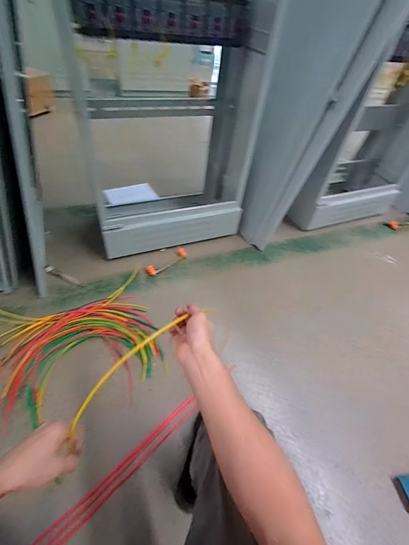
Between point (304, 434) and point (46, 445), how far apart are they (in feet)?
2.53

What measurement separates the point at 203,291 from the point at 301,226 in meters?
0.83

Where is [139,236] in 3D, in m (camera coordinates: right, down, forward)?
(-0.306, -0.172, 1.261)

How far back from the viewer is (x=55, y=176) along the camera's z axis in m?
1.37

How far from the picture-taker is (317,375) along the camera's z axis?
0.99 meters

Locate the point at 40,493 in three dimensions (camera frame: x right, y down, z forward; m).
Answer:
(-0.400, 0.540, 0.663)

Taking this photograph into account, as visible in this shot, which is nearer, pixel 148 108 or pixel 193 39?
pixel 193 39

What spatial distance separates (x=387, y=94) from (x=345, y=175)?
1.784 ft

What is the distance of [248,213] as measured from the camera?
139.6cm

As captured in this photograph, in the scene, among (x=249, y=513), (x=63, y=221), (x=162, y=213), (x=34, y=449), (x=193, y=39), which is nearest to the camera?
(x=249, y=513)

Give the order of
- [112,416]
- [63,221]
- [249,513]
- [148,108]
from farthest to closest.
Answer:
[63,221]
[148,108]
[112,416]
[249,513]

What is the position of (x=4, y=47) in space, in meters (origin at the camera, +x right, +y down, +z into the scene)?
(-0.450, -0.505, 0.601)

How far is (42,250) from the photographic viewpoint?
3.436 ft

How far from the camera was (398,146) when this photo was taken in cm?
164.5

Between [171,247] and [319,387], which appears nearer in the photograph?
[319,387]

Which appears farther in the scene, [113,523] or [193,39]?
[193,39]

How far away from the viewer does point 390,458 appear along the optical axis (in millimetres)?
826

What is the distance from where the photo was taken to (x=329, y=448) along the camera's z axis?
83.6 cm

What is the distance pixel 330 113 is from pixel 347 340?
902 millimetres

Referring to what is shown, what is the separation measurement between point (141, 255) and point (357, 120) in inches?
44.87

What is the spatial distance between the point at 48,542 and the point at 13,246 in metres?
0.86

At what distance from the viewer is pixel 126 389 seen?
34.62 inches

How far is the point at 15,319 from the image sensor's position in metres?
0.99
